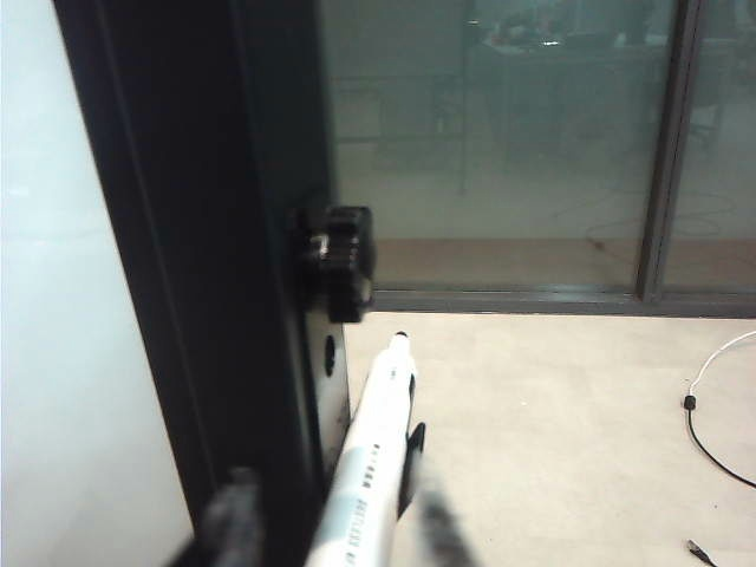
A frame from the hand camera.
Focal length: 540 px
1. Sorting the pen at column 369, row 467 and the black frame post at column 202, row 261 by pixel row counted from the top, largest first, which ends up first in the list: the pen at column 369, row 467 or the black frame post at column 202, row 261?
The pen.
2. In a left-right flipped copy of this picture, which side would the pen at column 369, row 467 be on relative to the black frame post at column 202, row 261, right or left?
Left.
3. If the image's left-right axis were reversed, which side of the black frame post at column 202, row 261 would the black knob at column 337, row 259 be on: left or right?
Left.
